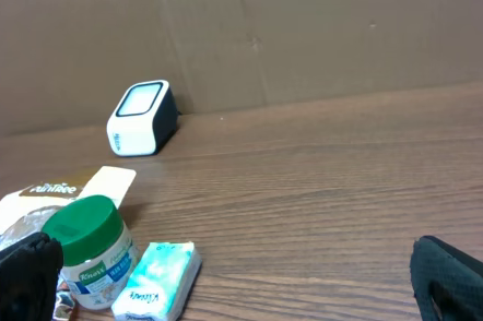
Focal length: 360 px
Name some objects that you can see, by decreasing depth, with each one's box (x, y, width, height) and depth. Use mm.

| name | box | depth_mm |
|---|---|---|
| white and black cube device | [107, 80, 71, 76] | 569 |
| white jar with green lid | [43, 195, 95, 115] | 298 |
| light green small box | [111, 242, 90, 79] | 293 |

